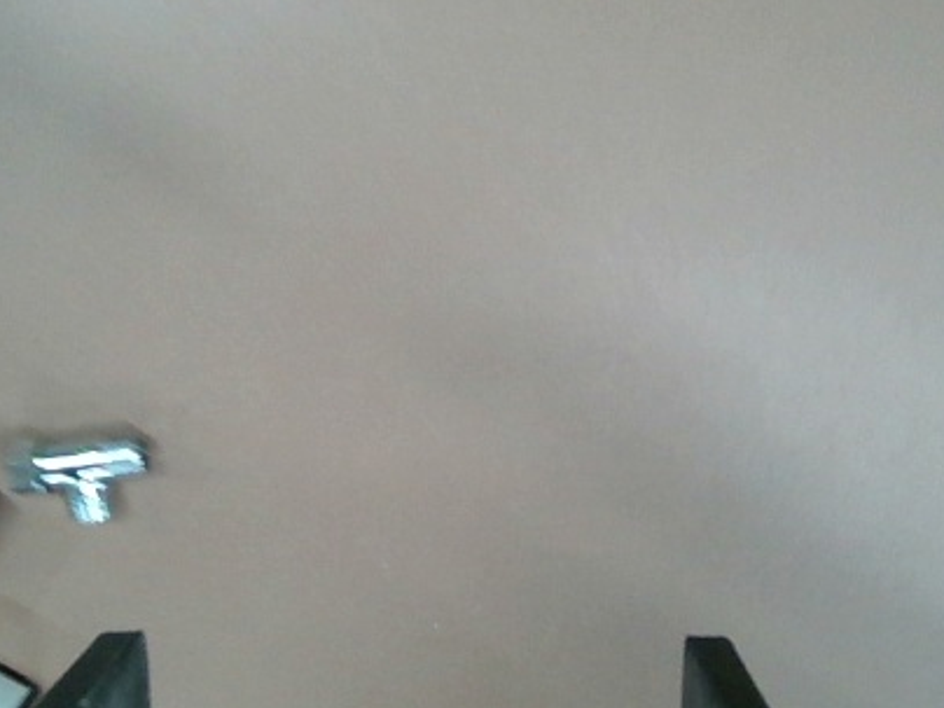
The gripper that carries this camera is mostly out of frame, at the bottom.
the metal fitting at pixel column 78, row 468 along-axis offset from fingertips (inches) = 10
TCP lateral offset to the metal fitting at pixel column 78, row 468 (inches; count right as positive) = -7
